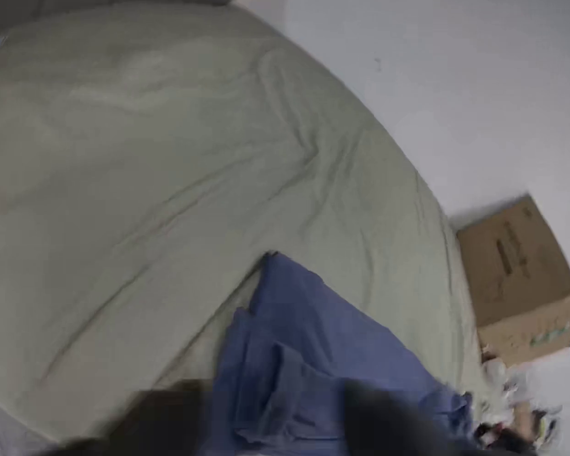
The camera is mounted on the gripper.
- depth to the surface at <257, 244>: 24 cm
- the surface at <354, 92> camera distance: 97 cm
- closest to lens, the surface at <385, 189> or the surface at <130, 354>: The surface at <130, 354>
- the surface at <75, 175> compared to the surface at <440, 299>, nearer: The surface at <75, 175>
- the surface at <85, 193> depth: 15 cm
